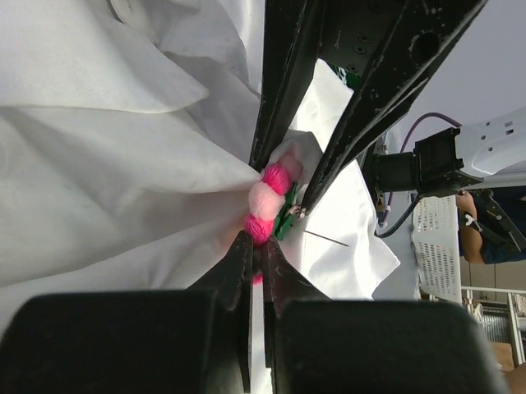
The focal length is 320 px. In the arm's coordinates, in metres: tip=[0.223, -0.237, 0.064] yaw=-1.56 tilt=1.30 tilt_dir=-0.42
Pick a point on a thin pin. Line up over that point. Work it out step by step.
Thin pin: at (315, 234)
Where the gripper would land: (180, 244)
Gap right in the picture ≈ 0.179 m
Gap up in the picture ≈ 0.021 m
Picture right, in the arm's axes = (cos(yaw), sin(yaw)) = (cos(-1.56), sin(-1.56)) = (0.011, -1.000)
Picture up, in the arm's axes = (-sin(yaw), cos(yaw)) = (1.000, 0.011)
Move = gap right × picture right + gap up × picture up = 0.179 × (0.011, -1.000) + 0.021 × (1.000, 0.011) = (0.023, -0.179) m
Goal = tip + move = (0.223, -0.237) + (0.023, -0.179) = (0.246, -0.416) m
Length of the move = √(0.023² + (-0.179)²) = 0.180 m
Lined up before the move (within 0.02 m)? 0.180 ≥ 0.02, so no
